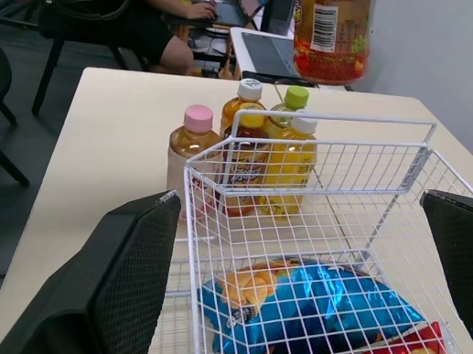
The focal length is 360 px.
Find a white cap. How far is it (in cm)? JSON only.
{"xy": [250, 88], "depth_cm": 46.5}
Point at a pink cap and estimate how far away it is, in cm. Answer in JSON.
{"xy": [198, 116], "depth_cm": 39.1}
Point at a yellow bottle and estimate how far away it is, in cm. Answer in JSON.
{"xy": [292, 161], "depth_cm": 43.4}
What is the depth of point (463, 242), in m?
0.08
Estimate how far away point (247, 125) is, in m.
0.43
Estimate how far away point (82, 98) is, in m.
0.63
